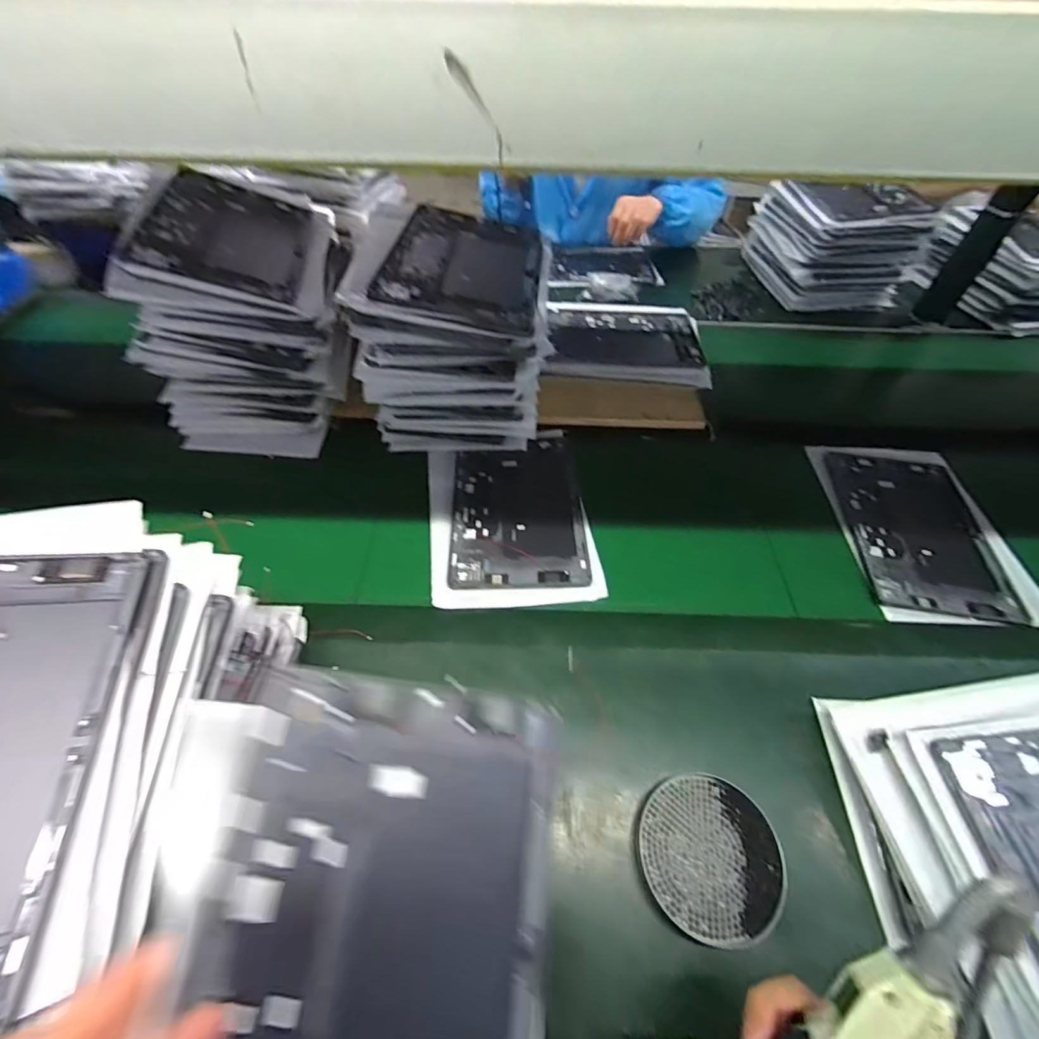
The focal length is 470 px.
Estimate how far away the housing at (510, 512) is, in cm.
62.5
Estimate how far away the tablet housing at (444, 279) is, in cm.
56.5
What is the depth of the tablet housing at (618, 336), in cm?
80.9
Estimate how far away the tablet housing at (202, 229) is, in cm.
60.5
